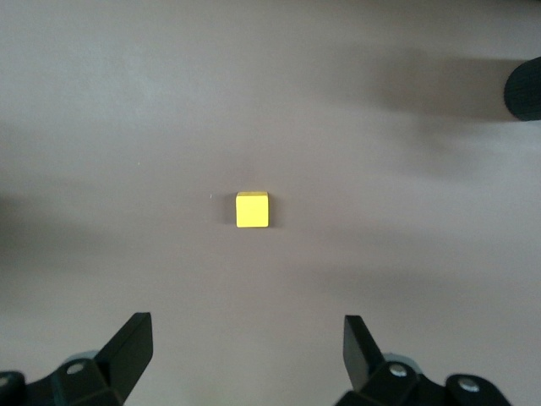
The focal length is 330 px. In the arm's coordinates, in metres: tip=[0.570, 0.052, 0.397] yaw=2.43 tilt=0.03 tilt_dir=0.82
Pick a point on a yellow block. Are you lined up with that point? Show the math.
Yellow block: at (252, 203)
Going straight down, the gripper lands at: (263, 211)
Error right in the picture ~ -0.018 m
Error up in the picture ~ 0.013 m
Picture right, in the arm's axes = (cos(yaw), sin(yaw)) = (cos(2.43), sin(2.43)) = (-0.757, 0.653)
Picture up, in the arm's axes = (-sin(yaw), cos(yaw)) = (-0.653, -0.757)
Move = error right * picture right + error up * picture up = -0.018 * (-0.757, 0.653) + 0.013 * (-0.653, -0.757) = (0.005, -0.022) m
Goal = tip + move = (0.570, 0.052) + (0.005, -0.022) = (0.575, 0.030) m
Length of the move = sqrt(0.005**2 + (-0.022)**2) = 0.023 m
Lined up (within 0.02 m)? 0.023 >= 0.02, so no
